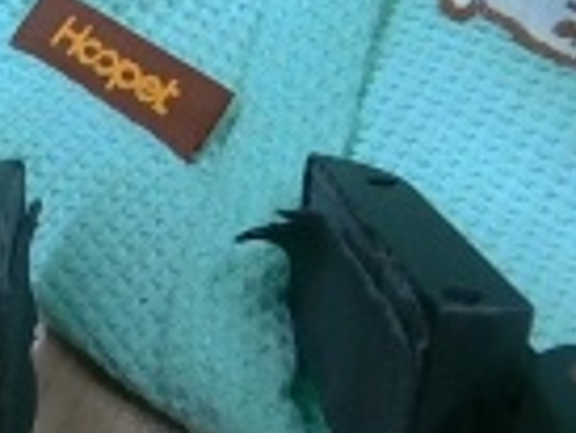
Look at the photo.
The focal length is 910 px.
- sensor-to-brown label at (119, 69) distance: 117 millimeters.
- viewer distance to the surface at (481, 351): 74 millimeters.
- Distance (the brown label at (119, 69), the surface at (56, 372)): 40 millimeters.
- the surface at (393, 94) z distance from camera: 115 millimeters.
